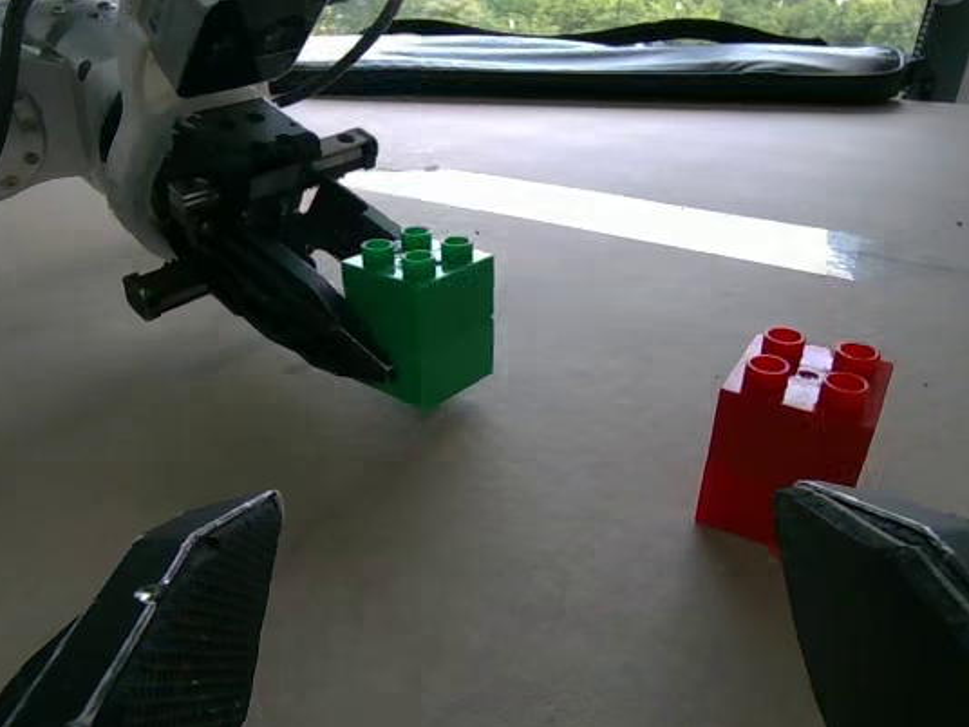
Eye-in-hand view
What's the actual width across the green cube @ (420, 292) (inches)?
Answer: 1.5 in
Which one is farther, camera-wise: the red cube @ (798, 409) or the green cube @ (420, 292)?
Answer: the green cube
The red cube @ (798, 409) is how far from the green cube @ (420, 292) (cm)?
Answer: 10.1 cm
